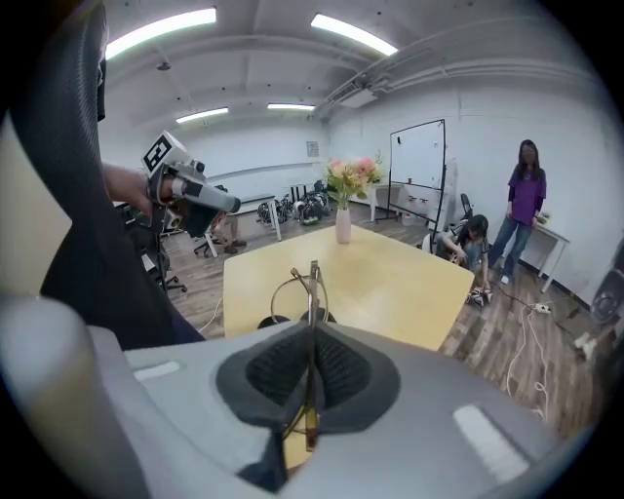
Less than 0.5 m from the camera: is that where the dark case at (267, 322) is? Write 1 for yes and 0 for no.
1
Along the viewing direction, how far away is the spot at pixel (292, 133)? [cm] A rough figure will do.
about 436 cm
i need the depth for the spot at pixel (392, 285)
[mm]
about 336 mm
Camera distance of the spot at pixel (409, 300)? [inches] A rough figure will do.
about 11 in
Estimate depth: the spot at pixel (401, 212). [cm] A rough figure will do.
about 311 cm
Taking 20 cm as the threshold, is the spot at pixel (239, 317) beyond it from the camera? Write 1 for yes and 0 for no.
1
